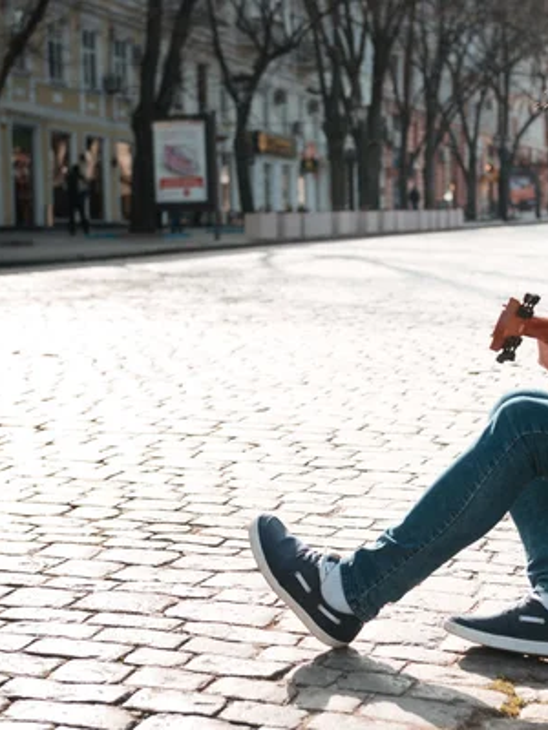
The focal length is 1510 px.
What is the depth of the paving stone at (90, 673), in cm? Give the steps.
Edges: (54, 670), (128, 673)
Real size ≈ 17.4 cm
Size in the image = √((128 − 54)² + (673 − 670)²) = 74 px
Distance = focal length × real size ÷ size in the image = 1510 × 17.4 ÷ 74 = 355.1 cm
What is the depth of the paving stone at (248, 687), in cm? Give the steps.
Edges: (209, 685), (290, 694)
Real size ≈ 18.6 cm
Size in the image = √((290 − 209)² + (694 − 685)²) = 81 px
Distance = focal length × real size ÷ size in the image = 1510 × 18.6 ÷ 81 = 346.7 cm
